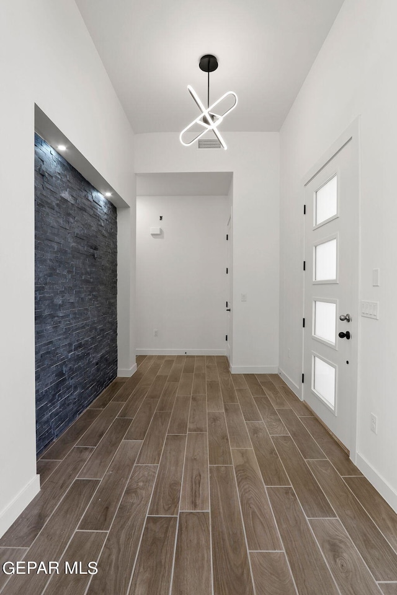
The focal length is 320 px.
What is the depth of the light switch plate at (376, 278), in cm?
186.2
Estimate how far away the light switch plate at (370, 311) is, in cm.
192.7
